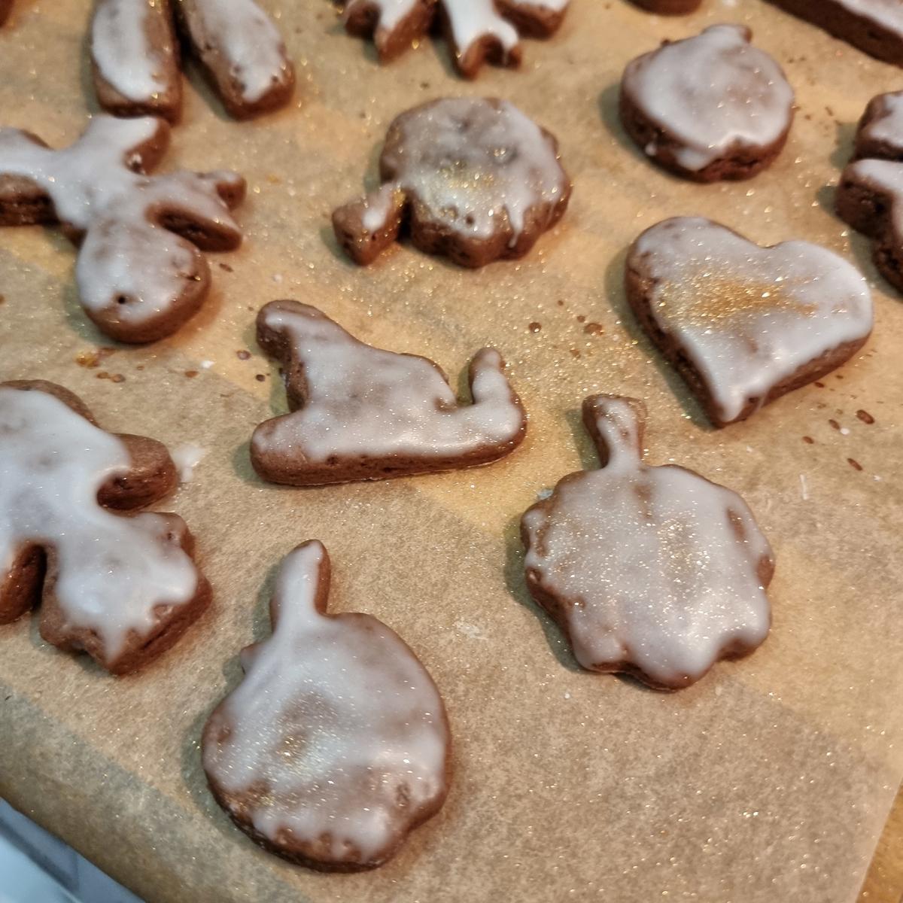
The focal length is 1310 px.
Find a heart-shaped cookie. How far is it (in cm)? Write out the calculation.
Location: (745, 311)
Edge pixels: (626, 278), (862, 343)
Apparent size = √((862 − 626)² + (343 − 278)²) = 245 px
Actual size ≈ 5.8 cm
Depth = focal length × actual size ÷ apparent size = 1310 × 5.8 ÷ 245 = 31.0 cm
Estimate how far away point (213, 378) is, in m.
0.308
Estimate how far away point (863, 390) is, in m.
0.315
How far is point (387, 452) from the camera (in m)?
0.290
